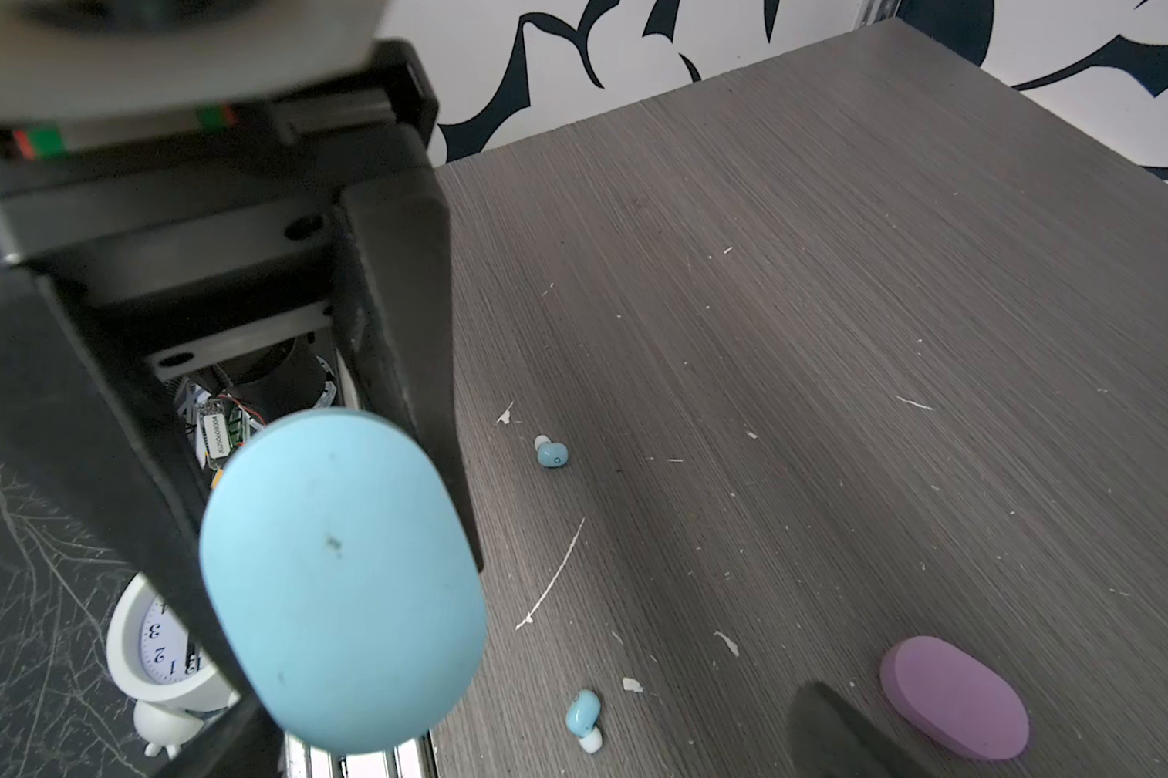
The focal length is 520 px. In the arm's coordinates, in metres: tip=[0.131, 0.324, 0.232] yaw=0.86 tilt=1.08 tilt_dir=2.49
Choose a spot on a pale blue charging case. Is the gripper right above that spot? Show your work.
Pale blue charging case: pixel (335, 551)
Going straight down, the gripper lands at: (594, 772)
Offset right in the image ≈ -0.036 m
Offset up in the image ≈ 0.020 m
Image right, in the arm's axes = (cos(yaw), sin(yaw)) = (cos(0.86), sin(0.86)) = (0.652, 0.758)
Image up, in the arm's axes = (-sin(yaw), cos(yaw)) = (-0.758, 0.652)
Move = offset right · image right + offset up · image up = -0.036 · (0.652, 0.758) + 0.020 · (-0.758, 0.652) = (-0.039, -0.014) m
New position = tip + move = (0.131, 0.324) + (-0.039, -0.014) = (0.092, 0.310) m
Distance to move = √((-0.039)² + (-0.014)²) = 0.041 m
Lined up (within 0.02 m)? 0.041 ≥ 0.02, so no
